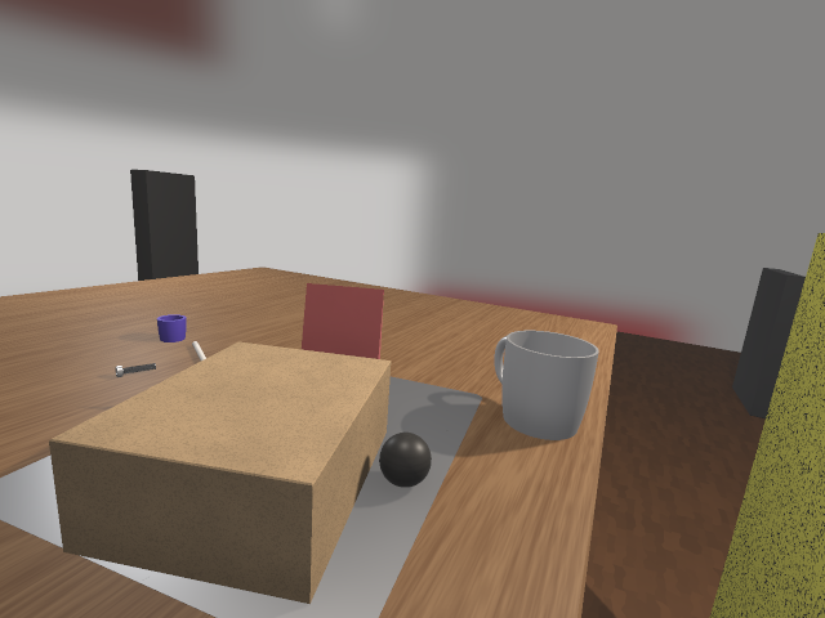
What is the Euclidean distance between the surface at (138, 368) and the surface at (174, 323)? 120 millimetres
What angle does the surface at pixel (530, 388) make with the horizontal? 87°
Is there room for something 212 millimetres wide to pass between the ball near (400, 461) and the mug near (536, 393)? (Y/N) N
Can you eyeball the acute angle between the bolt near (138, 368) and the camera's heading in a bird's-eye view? 49°
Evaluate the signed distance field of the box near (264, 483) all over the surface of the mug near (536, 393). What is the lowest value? 120 millimetres
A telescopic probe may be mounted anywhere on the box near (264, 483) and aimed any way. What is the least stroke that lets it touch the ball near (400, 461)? 9 millimetres
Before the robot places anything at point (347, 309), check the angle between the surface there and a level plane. 77°
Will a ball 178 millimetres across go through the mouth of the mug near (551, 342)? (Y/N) N
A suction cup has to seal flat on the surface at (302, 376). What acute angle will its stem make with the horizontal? 90°
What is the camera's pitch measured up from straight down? 77°
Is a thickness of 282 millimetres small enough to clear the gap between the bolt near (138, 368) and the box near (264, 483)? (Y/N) N
